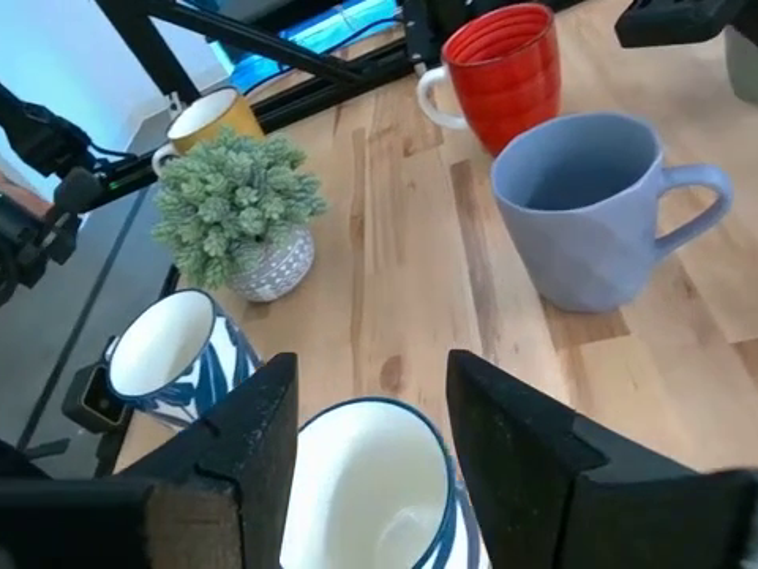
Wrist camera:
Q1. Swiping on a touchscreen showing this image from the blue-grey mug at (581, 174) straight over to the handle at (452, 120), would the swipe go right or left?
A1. Left

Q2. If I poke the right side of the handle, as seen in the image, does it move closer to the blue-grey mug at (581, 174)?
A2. No

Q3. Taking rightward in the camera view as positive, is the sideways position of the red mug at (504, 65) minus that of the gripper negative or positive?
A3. Positive

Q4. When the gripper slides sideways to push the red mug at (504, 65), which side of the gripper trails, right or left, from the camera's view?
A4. Left

